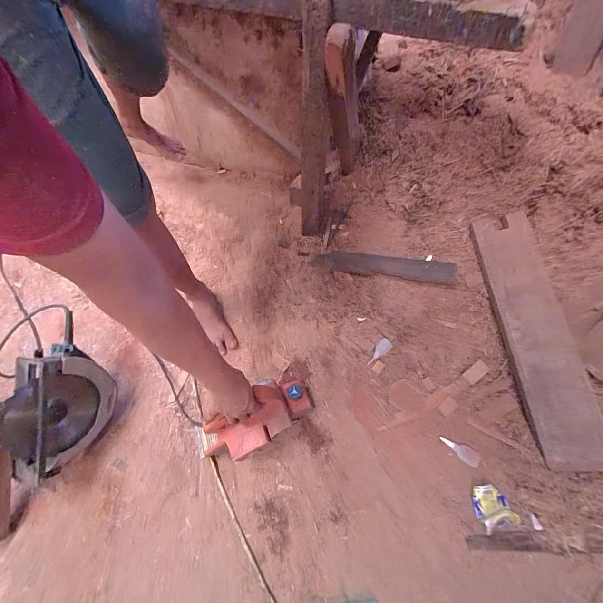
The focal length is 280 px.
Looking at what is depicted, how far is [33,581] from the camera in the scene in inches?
23.06

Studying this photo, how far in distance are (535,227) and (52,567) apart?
1.475m

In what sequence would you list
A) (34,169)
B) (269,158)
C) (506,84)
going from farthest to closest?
(269,158) → (506,84) → (34,169)

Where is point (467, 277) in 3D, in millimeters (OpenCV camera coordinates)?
(532, -78, 911)

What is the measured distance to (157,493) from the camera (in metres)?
0.648

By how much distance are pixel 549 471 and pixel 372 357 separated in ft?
1.604

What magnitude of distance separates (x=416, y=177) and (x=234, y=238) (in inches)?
27.27

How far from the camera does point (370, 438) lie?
73.9cm

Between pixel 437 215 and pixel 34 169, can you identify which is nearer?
pixel 34 169

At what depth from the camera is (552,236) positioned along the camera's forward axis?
86.6 cm

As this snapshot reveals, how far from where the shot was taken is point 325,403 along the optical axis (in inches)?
30.80

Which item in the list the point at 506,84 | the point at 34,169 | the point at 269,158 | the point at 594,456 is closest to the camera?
the point at 34,169

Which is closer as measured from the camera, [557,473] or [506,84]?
[557,473]

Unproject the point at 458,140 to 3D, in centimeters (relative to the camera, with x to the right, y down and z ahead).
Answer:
(48.1, -49.4, 87.3)

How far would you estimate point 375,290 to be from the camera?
0.946 m

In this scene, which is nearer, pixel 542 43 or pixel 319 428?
pixel 319 428

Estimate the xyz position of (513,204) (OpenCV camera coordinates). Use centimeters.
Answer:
(64.6, -29.6, 86.6)

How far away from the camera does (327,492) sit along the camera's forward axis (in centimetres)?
66.8

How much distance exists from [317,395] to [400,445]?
0.243 meters

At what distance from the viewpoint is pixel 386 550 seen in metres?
0.618

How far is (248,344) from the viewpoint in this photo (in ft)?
2.860

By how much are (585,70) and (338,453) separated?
133.7 centimetres

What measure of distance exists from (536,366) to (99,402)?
1.096 metres
